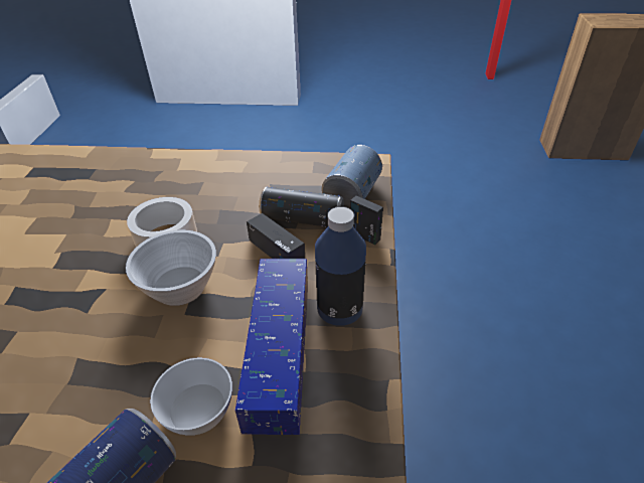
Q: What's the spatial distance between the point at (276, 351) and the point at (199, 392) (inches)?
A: 4
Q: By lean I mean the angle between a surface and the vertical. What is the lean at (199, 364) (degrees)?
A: 13
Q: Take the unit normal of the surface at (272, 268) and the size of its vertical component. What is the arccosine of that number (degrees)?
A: 0
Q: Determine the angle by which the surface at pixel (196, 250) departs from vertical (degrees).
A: 23
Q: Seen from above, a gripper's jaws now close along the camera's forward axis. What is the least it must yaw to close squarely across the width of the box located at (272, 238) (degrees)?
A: 46
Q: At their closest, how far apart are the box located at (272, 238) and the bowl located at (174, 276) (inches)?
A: 3
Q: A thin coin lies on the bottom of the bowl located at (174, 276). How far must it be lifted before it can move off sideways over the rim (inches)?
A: 2
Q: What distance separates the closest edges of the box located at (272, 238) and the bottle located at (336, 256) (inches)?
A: 3
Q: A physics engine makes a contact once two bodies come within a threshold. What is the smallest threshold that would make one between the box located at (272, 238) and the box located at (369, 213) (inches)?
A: 4
